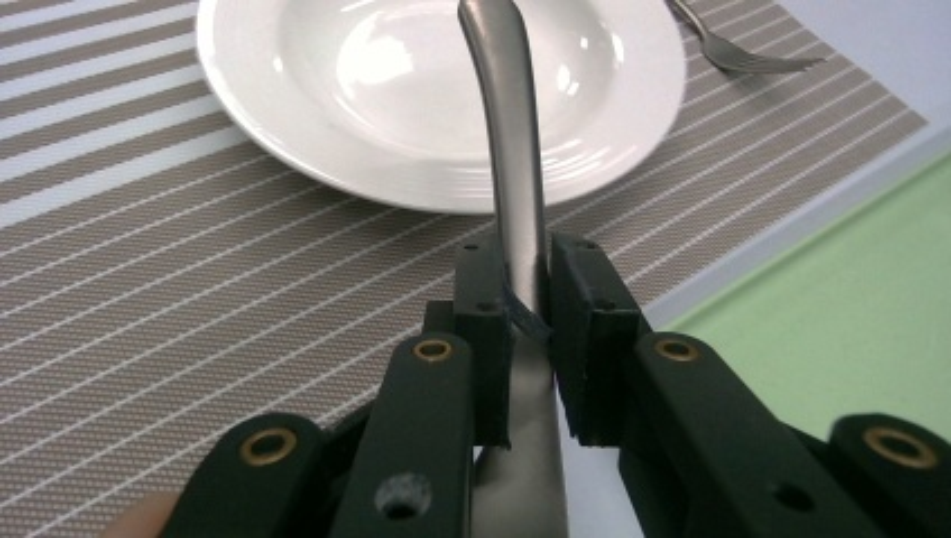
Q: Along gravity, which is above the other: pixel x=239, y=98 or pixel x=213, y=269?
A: Pixel x=239, y=98 is higher.
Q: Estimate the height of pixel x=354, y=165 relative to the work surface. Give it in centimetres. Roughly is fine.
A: It's 3 cm up.
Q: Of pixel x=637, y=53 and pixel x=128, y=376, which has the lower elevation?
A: It's pixel x=128, y=376.
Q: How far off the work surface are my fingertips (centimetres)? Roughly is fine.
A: I'd estimate 7 cm.
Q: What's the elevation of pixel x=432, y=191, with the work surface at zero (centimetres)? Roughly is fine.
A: Its height is 3 cm.
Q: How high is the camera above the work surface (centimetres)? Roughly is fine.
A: The camera is at 17 cm.
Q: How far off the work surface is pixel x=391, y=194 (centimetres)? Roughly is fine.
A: It's 4 cm up.
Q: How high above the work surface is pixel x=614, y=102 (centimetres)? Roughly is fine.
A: Its height is 3 cm.
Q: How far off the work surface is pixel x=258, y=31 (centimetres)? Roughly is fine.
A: It's 3 cm up.
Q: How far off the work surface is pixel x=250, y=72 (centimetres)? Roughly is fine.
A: It's 3 cm up.
